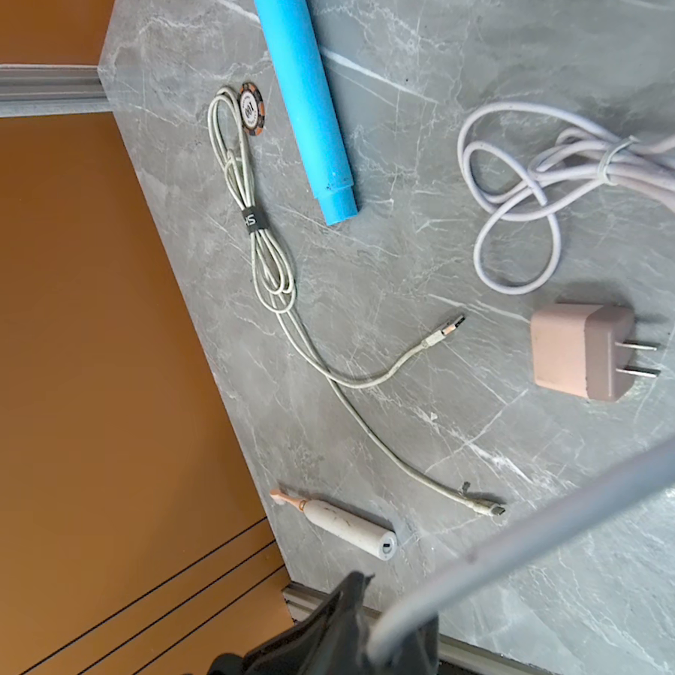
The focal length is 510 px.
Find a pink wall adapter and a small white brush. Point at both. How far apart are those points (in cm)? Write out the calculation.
Pink wall adapter: at (583, 351), depth ~ 25.2 cm
Small white brush: at (346, 528), depth ~ 50.1 cm
Offset in the image plane ~ 21.1 cm
Depth offset = 50.1 - 25.2 = 24.9 cm
Straight-line distance = sqrt(offset in the image plane**2 + depth offset**2) = sqrt(21.1**2 + 24.9**2) = 32.6 cm
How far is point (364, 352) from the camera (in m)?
0.429
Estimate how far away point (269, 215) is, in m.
0.472
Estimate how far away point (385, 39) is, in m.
0.316
